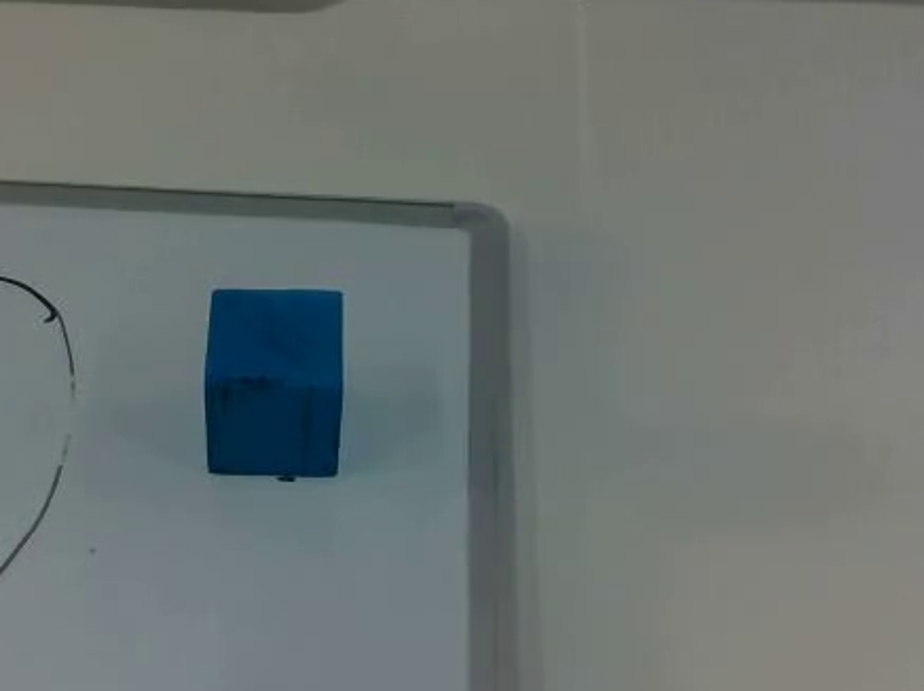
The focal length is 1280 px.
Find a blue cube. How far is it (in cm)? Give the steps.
Pixel: (275, 379)
Edge pixels: (274, 290), (274, 476)
Size in pixels = 476 - 290 = 186 px
Physical size ≈ 6.9 cm
Distance = focal length * physical size / size in pixels = 1280 * 6.9 / 186 = 47.5 cm
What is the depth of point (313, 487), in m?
0.48
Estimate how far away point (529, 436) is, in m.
0.50
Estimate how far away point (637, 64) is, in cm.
66.6
